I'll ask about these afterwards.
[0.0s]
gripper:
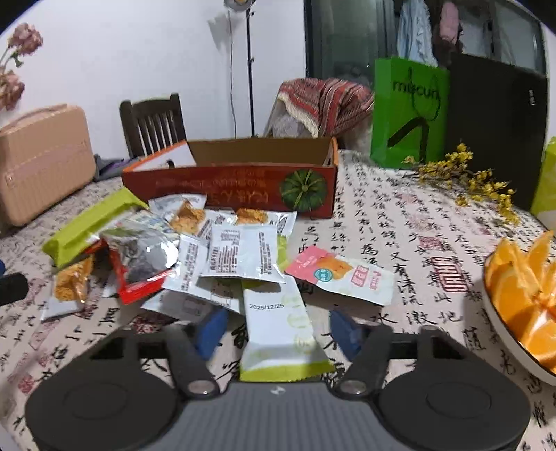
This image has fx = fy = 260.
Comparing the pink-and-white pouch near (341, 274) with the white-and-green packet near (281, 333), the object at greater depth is the pink-and-white pouch.
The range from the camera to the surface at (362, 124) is one hundred eight centimetres.
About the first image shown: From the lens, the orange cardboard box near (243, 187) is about thirty-two centimetres away.
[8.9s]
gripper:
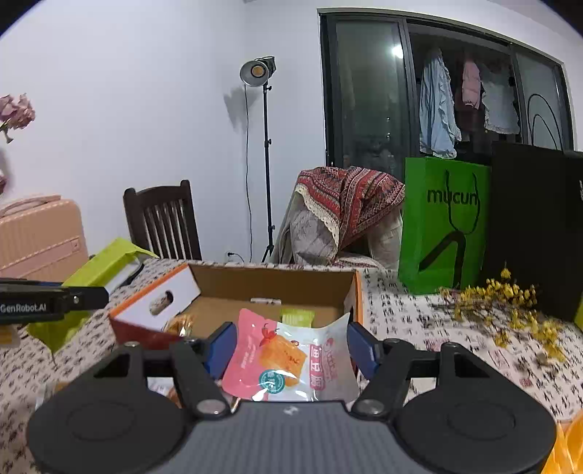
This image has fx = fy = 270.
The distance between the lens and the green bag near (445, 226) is forty-six centimetres.
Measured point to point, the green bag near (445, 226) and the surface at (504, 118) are two hundred seventy-nine centimetres apart.
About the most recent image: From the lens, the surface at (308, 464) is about four centimetres away.
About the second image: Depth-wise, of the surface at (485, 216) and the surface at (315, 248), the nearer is the surface at (485, 216).
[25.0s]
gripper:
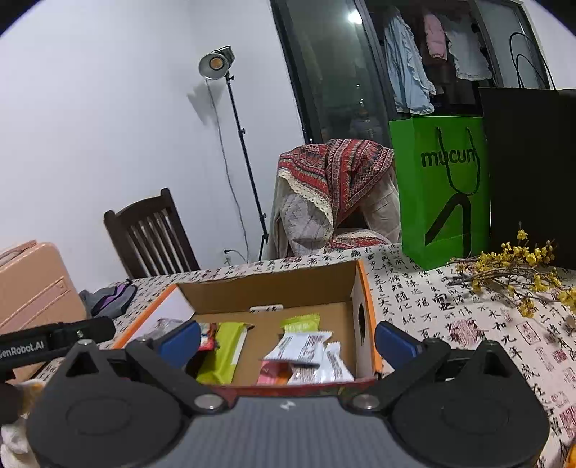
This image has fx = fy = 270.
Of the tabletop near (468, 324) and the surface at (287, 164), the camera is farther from the surface at (287, 164).
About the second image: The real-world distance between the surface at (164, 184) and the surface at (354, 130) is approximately one hundred thirty-nine centimetres.
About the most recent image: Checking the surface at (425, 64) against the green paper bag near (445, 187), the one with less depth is the green paper bag near (445, 187).
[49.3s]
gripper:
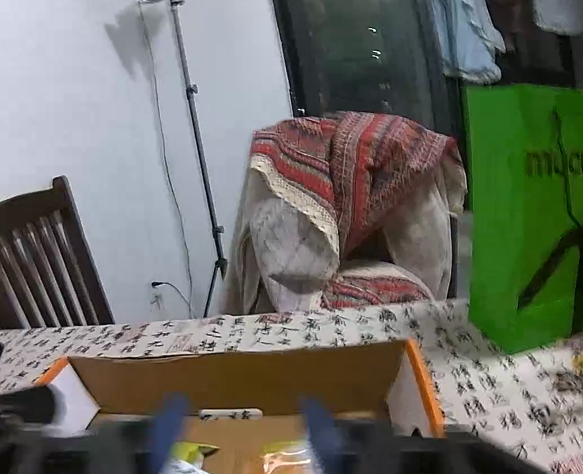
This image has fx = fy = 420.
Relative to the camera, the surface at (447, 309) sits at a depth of fifty-one centimetres.
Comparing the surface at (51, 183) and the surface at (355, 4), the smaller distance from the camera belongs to the surface at (51, 183).
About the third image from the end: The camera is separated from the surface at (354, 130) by one hundred seventy-eight centimetres.
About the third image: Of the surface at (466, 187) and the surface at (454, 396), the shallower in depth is the surface at (454, 396).
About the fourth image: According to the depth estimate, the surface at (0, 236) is seventy-seven centimetres from the camera.
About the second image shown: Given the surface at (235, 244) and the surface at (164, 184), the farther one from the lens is the surface at (235, 244).
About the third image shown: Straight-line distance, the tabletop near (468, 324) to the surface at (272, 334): twenty-eight centimetres.
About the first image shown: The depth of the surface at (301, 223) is thirty-two centimetres.
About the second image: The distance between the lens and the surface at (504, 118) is one hundred eighty-seven centimetres.
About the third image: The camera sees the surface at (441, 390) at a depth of five centimetres.
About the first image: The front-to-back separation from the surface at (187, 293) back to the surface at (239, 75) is one hundred thirty-one centimetres.
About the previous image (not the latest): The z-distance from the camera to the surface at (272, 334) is thirty-eight centimetres.
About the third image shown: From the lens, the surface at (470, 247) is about forty-four centimetres away.
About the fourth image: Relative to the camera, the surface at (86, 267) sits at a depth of one hundred six centimetres.
